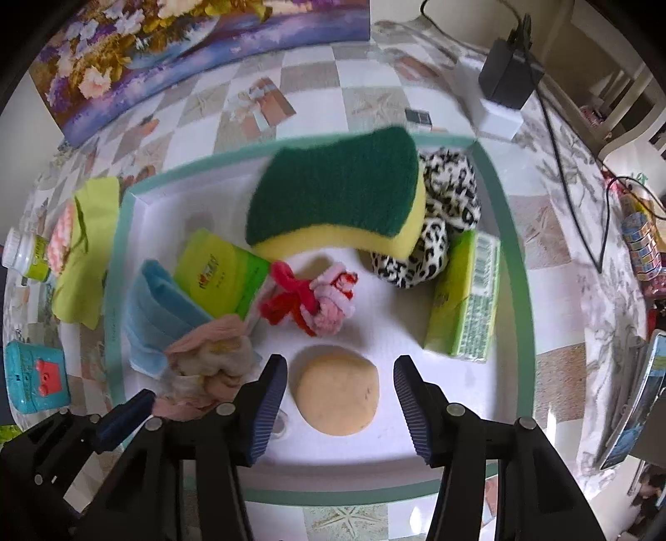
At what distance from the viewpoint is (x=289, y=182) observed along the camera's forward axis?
132mm

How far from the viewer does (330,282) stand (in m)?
0.139

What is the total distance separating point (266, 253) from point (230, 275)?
2.5 cm

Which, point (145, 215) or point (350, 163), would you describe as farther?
point (145, 215)

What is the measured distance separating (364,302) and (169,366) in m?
0.124

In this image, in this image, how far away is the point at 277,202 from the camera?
13.2 centimetres

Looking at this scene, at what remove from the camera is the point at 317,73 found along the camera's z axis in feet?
0.659

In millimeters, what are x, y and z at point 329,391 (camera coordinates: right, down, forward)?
(-5, 54, 134)

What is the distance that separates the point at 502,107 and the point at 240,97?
26.8 cm

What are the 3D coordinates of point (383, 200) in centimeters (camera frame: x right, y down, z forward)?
(2.0, -4.0, 10.4)

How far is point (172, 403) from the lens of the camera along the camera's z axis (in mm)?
110

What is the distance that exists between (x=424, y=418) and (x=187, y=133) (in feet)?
1.008

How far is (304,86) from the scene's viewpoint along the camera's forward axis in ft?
0.647

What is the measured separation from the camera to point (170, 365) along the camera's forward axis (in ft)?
0.380

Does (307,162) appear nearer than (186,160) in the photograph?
Yes

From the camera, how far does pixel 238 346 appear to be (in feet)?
0.394

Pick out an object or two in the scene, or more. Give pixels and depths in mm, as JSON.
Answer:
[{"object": "counter", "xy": [358, 96], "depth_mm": 191}, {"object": "tray", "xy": [506, 233], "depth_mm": 142}, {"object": "sponge", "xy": [337, 200], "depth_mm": 114}, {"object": "tissue packs", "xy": [466, 304], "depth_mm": 108}, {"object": "tan puff", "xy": [338, 392], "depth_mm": 134}]

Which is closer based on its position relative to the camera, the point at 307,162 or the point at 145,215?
the point at 307,162
